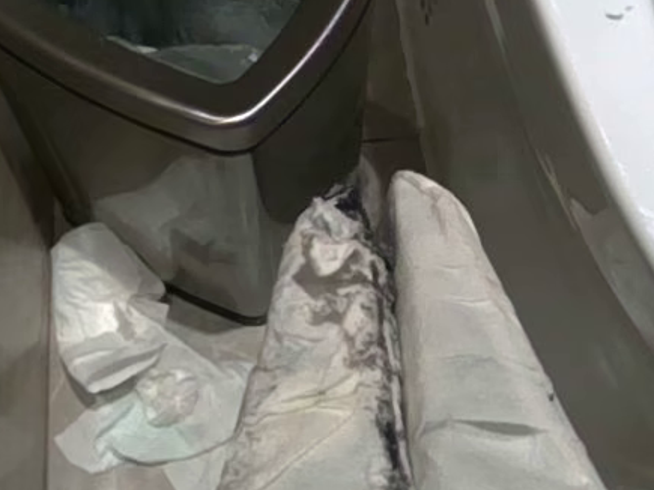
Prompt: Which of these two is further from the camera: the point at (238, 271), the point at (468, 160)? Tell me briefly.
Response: The point at (468, 160), by depth.

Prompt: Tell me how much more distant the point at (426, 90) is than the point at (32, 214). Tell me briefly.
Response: 0.127 m, approximately.

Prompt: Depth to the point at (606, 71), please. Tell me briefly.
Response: Somewhere near 0.395 m.

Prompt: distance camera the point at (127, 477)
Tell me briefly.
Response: Looks like 0.740 m.

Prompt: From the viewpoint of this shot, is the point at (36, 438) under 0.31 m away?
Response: no

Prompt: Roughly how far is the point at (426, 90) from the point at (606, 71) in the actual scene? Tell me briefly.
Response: It comes to 0.504 m.

